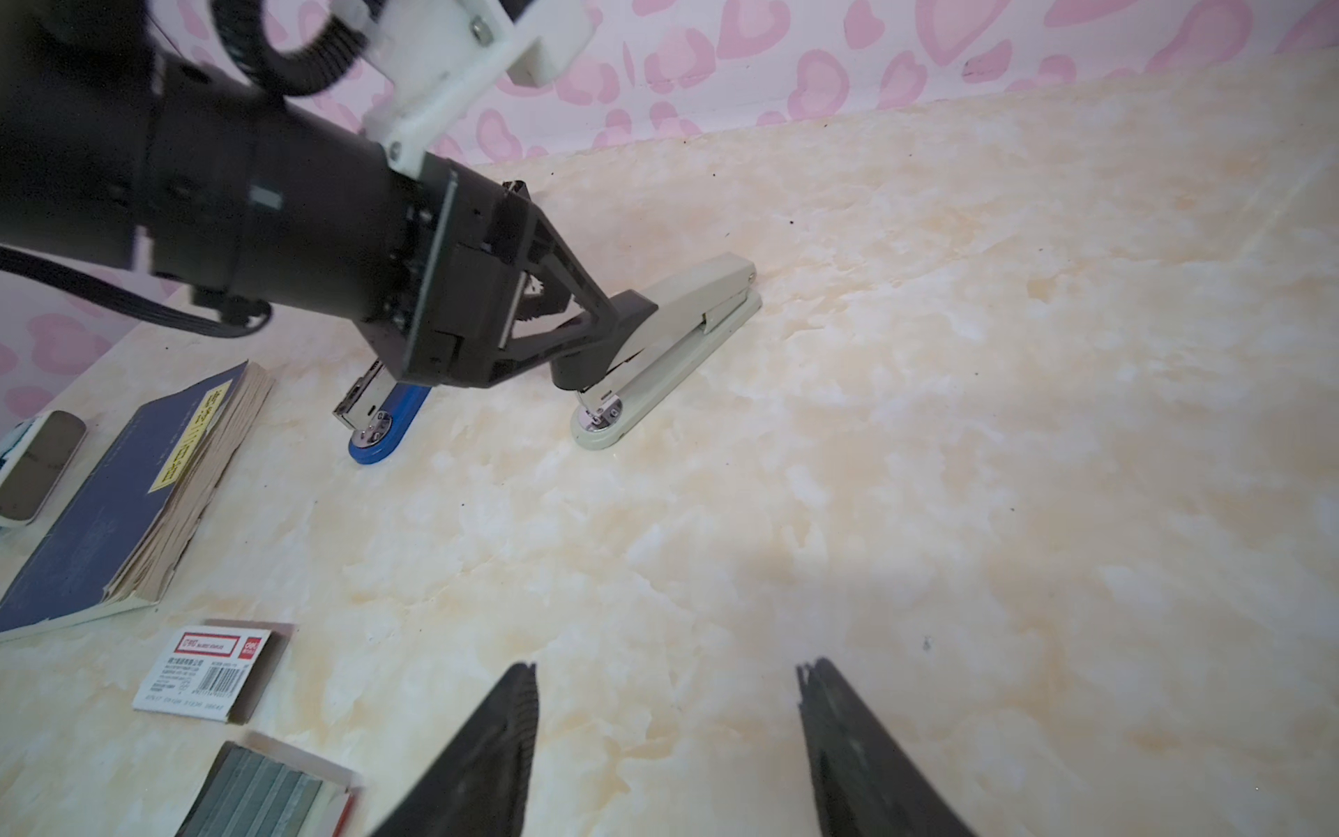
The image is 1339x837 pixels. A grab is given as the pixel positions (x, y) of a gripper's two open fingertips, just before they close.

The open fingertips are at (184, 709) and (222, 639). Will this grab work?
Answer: No

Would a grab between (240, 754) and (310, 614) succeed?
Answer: No

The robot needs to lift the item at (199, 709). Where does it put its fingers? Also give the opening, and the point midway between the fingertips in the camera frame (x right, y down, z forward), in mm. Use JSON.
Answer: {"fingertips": [[175, 745], [250, 610]], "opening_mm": 61, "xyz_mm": [-243, 128, 252]}

